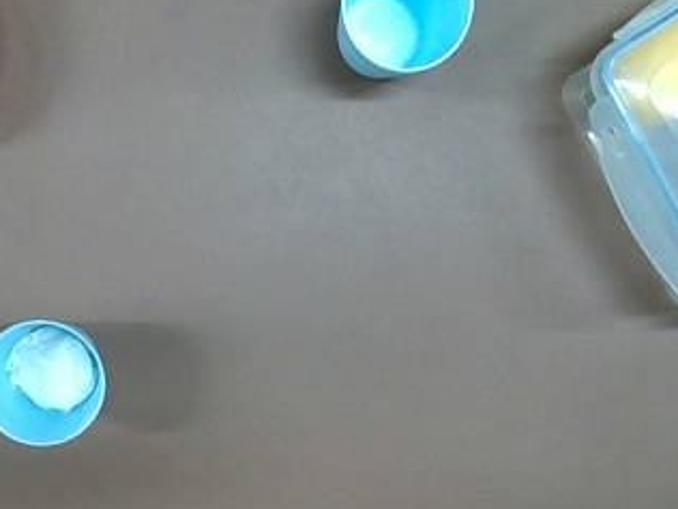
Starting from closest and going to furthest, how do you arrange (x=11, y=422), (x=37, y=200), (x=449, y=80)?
1. (x=11, y=422)
2. (x=37, y=200)
3. (x=449, y=80)

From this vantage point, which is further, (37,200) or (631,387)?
(631,387)

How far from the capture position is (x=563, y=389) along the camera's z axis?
1.990 ft

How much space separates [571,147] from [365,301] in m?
0.175

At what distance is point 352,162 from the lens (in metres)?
0.578

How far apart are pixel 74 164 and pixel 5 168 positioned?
0.150 feet

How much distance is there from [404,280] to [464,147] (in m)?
0.098

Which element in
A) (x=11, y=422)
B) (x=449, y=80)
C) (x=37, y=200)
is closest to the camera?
(x=11, y=422)

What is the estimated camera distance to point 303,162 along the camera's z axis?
22.56 inches

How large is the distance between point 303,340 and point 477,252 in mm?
135

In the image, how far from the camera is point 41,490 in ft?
1.809

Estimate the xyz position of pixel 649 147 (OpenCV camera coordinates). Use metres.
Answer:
(0.182, -0.062, 0.527)

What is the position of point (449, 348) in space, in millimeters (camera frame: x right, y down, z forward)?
(76, 67, 593)

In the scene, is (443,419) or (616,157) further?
(443,419)

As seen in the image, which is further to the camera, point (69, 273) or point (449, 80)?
point (449, 80)

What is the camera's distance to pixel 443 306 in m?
0.591

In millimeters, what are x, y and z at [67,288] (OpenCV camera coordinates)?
(-185, 23, 551)

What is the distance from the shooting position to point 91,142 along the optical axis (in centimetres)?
55.0

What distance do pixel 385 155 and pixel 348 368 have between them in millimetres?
147

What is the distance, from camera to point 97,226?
0.553 m

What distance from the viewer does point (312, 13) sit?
0.571m

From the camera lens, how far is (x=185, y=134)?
1.838ft

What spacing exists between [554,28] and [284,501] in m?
0.372
